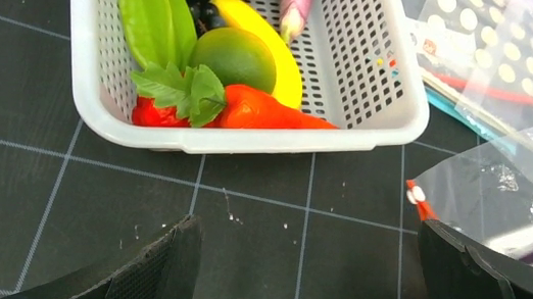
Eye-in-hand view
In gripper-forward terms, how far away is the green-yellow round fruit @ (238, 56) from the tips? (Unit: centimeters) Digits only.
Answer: 20.0
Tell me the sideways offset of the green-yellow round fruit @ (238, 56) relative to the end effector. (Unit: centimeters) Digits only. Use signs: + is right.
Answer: -6.0
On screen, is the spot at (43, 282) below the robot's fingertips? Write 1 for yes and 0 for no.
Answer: 1
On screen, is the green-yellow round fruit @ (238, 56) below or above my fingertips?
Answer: above
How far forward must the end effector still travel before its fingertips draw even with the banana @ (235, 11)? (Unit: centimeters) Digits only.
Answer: 28.3
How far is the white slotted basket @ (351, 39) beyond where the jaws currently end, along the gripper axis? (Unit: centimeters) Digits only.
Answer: 28.8
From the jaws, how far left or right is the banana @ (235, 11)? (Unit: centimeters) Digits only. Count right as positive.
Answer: -7.4
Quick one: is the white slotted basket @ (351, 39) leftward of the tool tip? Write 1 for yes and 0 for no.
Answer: 0
